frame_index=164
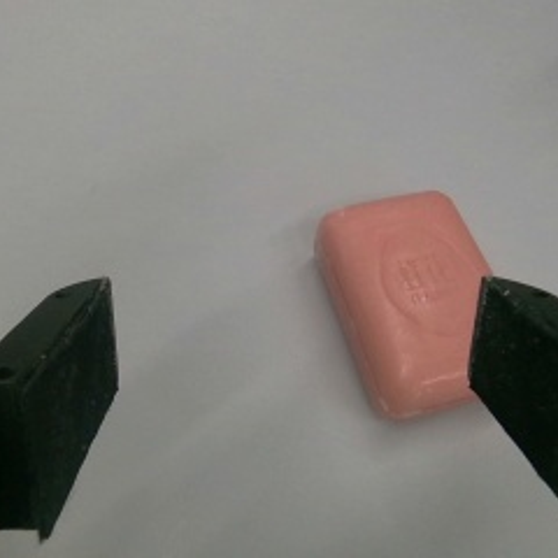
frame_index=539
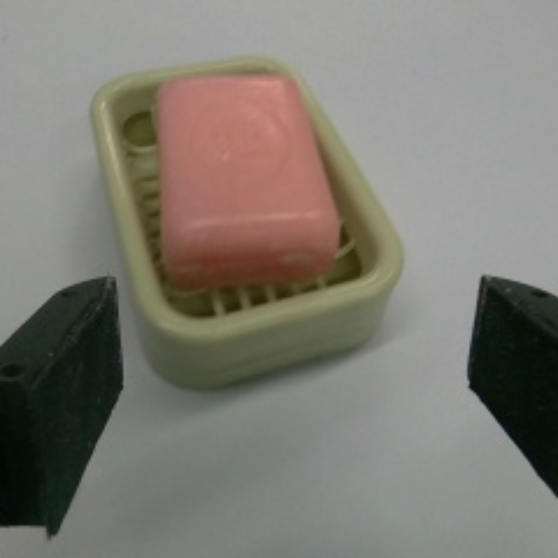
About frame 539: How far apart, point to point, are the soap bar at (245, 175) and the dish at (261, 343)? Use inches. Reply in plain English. Measured in 3D, the distance from the soap bar at (245, 175) to the dish at (261, 343) is 2.0 in.
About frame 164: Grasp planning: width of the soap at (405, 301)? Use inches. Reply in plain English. To fit around the soap at (405, 301), the fingers should spread 2.1 in.
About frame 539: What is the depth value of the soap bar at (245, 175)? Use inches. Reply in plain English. Relative to the camera, the soap bar at (245, 175) sits at a depth of 6.0 in.
